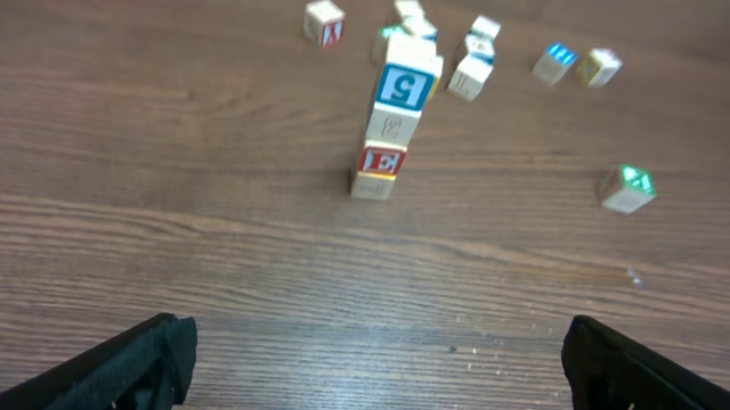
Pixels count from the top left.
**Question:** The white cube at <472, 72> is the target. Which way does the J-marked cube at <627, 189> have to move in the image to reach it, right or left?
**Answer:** left

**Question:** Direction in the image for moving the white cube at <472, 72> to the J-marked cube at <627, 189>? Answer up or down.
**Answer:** down

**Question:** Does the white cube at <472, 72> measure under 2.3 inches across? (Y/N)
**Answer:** Y

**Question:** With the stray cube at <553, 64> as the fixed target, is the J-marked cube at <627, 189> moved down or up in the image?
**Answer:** up

